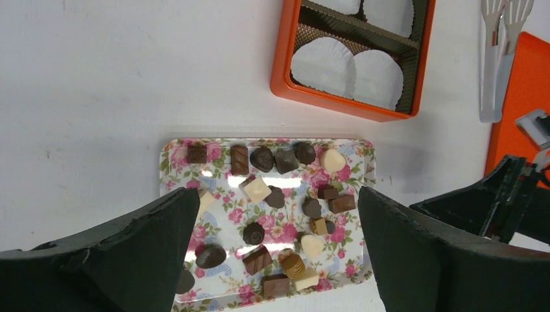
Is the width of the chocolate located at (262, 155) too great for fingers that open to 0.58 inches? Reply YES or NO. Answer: YES
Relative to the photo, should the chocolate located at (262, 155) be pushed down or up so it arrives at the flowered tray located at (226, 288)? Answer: down
